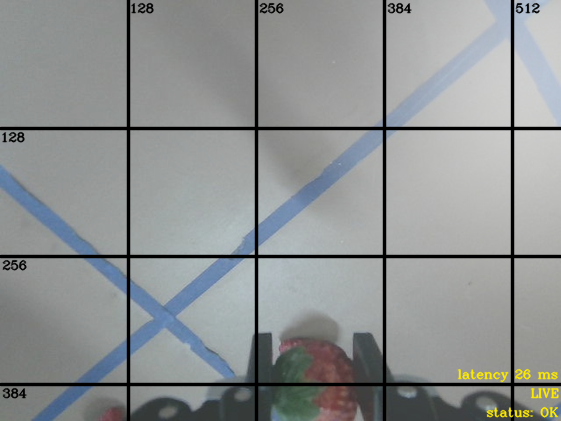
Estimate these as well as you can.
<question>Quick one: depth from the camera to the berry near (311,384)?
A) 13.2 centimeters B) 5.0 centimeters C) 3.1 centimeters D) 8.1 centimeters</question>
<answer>A)</answer>
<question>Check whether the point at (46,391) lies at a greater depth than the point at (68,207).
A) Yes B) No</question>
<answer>A)</answer>
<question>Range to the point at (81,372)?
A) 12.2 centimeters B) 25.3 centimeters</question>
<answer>B)</answer>
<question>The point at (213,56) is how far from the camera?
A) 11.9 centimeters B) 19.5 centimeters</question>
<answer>B)</answer>
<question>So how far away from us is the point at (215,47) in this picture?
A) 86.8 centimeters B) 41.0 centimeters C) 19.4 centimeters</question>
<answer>C)</answer>
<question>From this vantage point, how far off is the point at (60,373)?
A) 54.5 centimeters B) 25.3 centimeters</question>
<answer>B)</answer>
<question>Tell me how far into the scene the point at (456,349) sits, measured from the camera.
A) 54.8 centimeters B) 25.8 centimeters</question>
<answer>B)</answer>
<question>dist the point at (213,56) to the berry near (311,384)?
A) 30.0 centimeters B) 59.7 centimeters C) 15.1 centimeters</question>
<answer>C)</answer>
